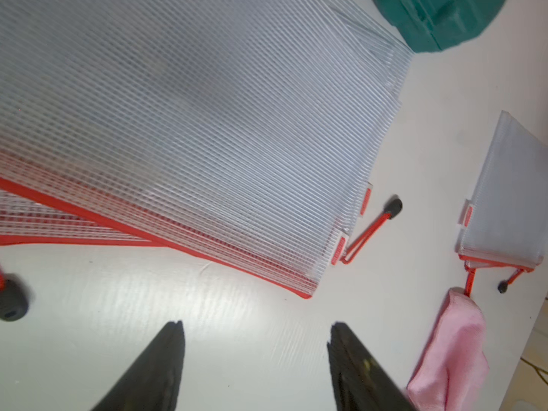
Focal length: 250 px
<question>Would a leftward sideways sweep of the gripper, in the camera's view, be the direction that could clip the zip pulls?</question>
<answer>yes</answer>
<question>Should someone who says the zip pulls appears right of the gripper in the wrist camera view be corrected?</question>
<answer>yes</answer>
